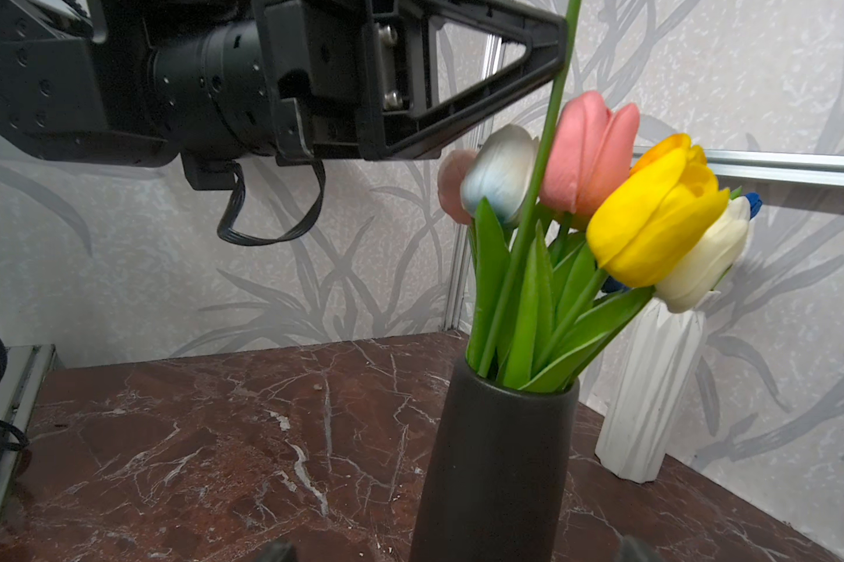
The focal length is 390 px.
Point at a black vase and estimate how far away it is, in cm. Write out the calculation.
Position in the image: (483, 537)
Edges: (417, 514), (553, 542)
Size in pixels = sqrt((553 - 417)^2 + (542 - 514)^2) = 139 px
True size: about 8.0 cm
Depth = focal length * true size / size in pixels = 390 * 8.0 / 139 = 22.4 cm
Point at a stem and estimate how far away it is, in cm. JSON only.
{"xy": [526, 229], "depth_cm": 16.9}
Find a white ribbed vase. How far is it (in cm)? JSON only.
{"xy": [666, 342], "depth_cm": 45.8}
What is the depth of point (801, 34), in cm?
47.8
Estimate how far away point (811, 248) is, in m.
0.485
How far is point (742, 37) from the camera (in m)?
0.524
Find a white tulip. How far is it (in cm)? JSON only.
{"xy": [693, 277], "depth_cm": 15.9}
